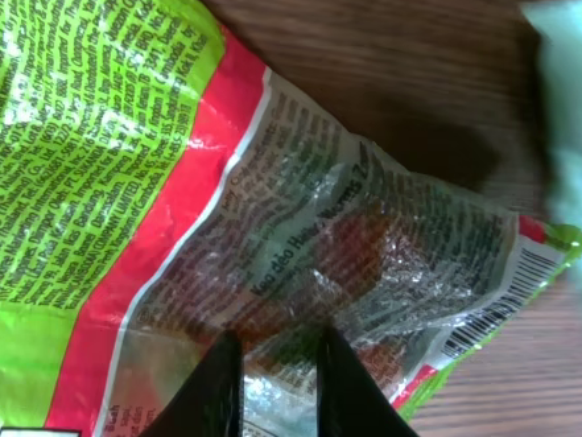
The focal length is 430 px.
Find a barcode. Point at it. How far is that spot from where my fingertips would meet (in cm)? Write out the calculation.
Where the fingertips would meet: pixel (277, 352), depth ≈ 9.5 cm
Barcode: pixel (536, 267), depth ≈ 9.5 cm
Ahead = object depth - fingertip depth = 9.5 - 9.5 = 0.0 cm
Right of the fingertips ≈ 5.8 cm
Down from the fingertips ≈ -1.9 cm
Distance = √(ahead² + right² + down²) = √(0.0² + 5.8² + (-1.9)²) = 6.1 cm
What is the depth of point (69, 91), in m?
0.074
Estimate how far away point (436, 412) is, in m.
0.161
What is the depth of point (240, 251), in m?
0.087
